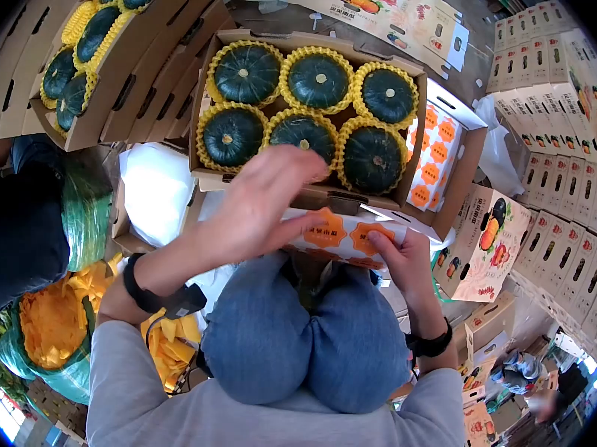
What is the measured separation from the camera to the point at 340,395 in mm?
170

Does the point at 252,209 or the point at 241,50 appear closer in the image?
the point at 252,209

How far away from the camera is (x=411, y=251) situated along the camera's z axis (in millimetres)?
253

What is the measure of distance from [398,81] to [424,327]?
13.67 inches

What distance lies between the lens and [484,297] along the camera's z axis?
488mm

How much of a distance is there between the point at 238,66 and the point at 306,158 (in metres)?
0.180

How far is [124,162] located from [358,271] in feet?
2.052

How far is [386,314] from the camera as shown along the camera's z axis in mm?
234

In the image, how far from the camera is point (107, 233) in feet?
2.076

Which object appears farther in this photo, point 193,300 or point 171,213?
point 171,213

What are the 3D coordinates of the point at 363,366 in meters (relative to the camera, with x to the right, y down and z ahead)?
(0.061, 0.129, 0.173)

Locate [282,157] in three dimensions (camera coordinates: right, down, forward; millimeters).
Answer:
(-14, -58, 195)

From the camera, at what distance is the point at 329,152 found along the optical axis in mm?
297

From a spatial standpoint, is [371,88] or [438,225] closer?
[371,88]

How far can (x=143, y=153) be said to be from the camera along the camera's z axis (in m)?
0.480

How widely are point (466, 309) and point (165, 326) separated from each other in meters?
1.156

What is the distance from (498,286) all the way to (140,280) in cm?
84.0

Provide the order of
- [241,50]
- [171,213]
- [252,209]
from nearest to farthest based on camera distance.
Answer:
1. [252,209]
2. [241,50]
3. [171,213]

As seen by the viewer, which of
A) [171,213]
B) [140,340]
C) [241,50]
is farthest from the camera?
[171,213]

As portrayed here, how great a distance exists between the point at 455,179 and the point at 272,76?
0.576 metres

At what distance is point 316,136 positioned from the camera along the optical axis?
280mm

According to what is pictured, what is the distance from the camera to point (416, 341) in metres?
0.290

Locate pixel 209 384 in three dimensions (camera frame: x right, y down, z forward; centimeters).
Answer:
(-10.3, 18.9, 20.6)
